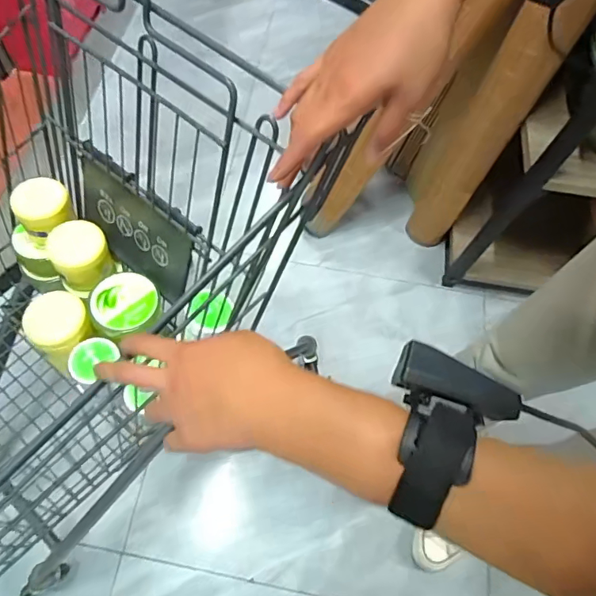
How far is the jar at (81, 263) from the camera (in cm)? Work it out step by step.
Edges: (54, 228), (88, 297)
True span ≈ 11.6 cm
Apparent span = √((88 − 54)² + (297 − 228)²) = 77 px
Focal length ≈ 460 px
Depth = focal length × true span ÷ apparent span = 460 × 11.6 ÷ 77 = 69.3 cm
